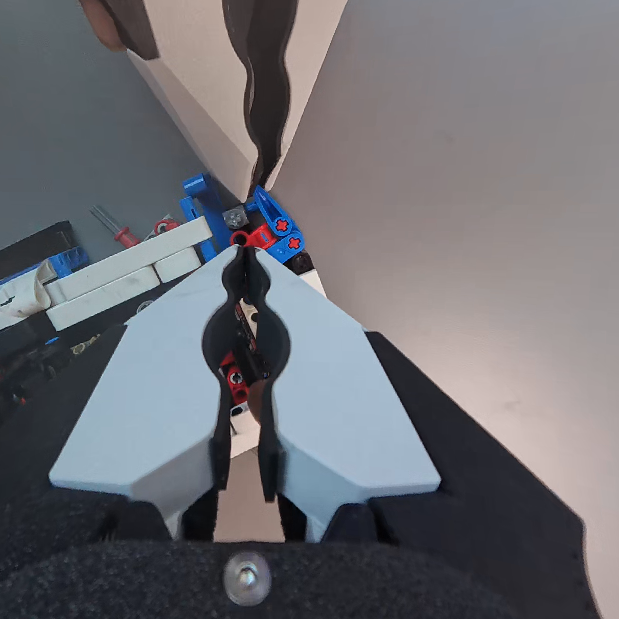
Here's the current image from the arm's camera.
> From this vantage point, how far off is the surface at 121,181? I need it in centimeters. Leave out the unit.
15.9
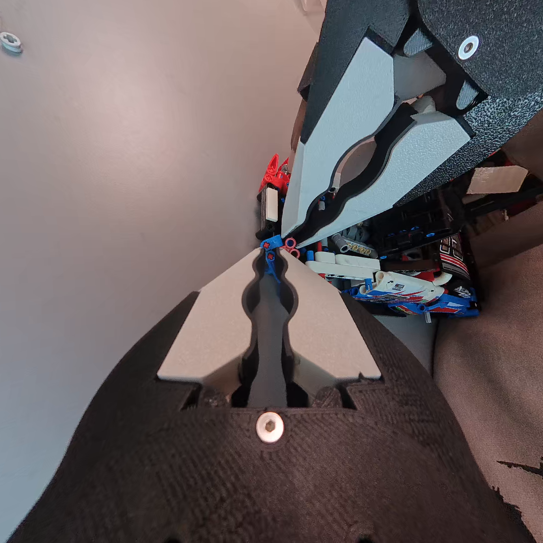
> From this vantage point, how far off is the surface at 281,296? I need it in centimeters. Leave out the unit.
11.1
